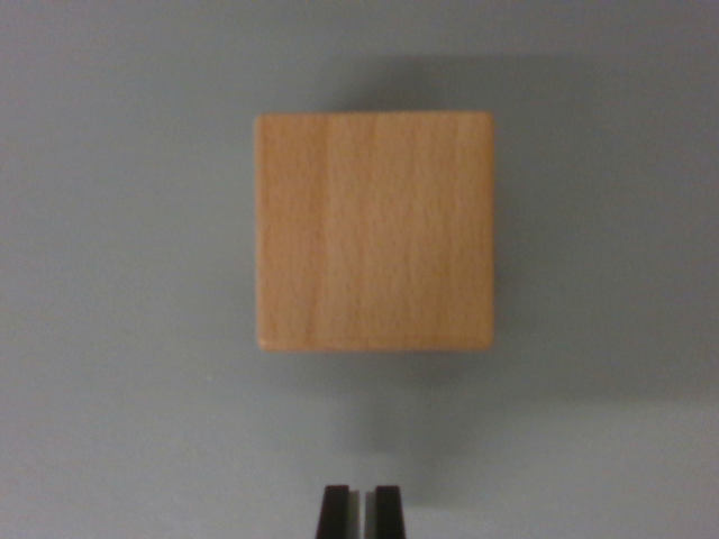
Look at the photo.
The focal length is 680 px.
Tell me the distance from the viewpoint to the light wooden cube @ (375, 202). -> Roughly 12.6 cm.
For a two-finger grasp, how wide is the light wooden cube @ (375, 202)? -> Probably around 4.3 cm.
